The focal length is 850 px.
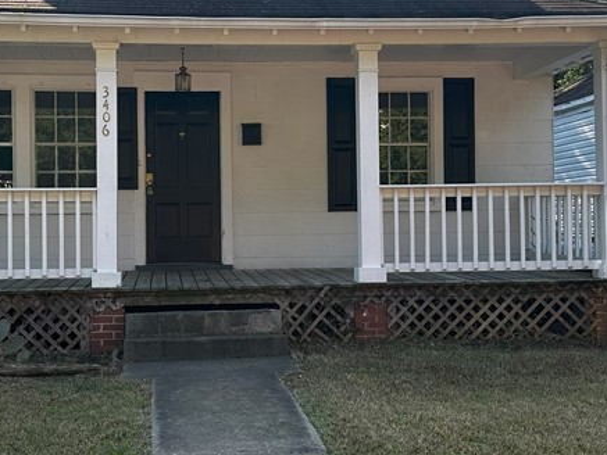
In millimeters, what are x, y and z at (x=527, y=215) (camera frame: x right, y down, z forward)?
(2648, -145, 10303)

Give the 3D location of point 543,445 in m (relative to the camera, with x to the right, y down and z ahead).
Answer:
(1.35, 1.23, 4.92)

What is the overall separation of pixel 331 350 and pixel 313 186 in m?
2.88

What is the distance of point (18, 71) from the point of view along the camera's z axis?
947 cm

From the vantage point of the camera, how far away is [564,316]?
28.2 feet

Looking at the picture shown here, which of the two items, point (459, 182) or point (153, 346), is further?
point (459, 182)

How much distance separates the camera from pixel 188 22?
755cm

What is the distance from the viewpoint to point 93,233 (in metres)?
7.72

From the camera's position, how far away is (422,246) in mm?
9838

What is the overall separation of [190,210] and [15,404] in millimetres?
4270

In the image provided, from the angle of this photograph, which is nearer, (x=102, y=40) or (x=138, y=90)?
(x=102, y=40)

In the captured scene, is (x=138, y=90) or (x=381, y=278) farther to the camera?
(x=138, y=90)

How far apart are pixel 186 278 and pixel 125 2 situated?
2.85 meters

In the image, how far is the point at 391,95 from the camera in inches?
400

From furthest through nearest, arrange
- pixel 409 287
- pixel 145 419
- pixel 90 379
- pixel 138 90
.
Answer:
pixel 138 90, pixel 409 287, pixel 90 379, pixel 145 419

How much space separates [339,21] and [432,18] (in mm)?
907

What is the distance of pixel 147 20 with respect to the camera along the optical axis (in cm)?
750

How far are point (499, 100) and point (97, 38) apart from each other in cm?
497

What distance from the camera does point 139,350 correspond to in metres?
7.44

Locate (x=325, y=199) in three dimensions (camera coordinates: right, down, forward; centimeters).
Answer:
(25, -34, 1011)

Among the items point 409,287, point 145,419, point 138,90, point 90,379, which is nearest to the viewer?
point 145,419

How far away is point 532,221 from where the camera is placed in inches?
390

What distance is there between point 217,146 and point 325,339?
2.99 metres
